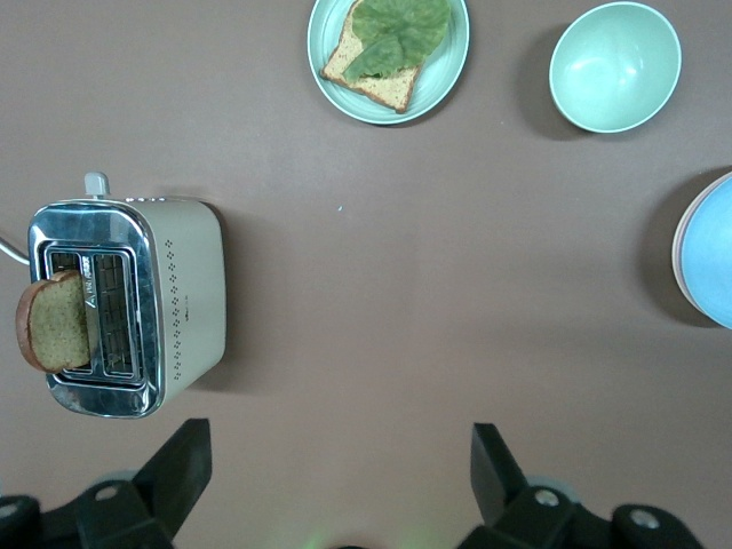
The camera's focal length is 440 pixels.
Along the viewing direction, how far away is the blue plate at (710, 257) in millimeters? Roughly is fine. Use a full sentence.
The scene depth at the blue plate at (710, 257) is 527 mm.

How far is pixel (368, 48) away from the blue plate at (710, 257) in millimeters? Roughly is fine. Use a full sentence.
A string stretched from pixel (368, 48) to the blue plate at (710, 257) would measure 480 mm.

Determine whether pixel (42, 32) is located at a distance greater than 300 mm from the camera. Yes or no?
Yes.

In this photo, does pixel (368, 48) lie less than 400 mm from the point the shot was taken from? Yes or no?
No.

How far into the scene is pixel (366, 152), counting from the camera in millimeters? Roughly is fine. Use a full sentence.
The camera's distance to pixel (366, 152) comes out to 585 mm.

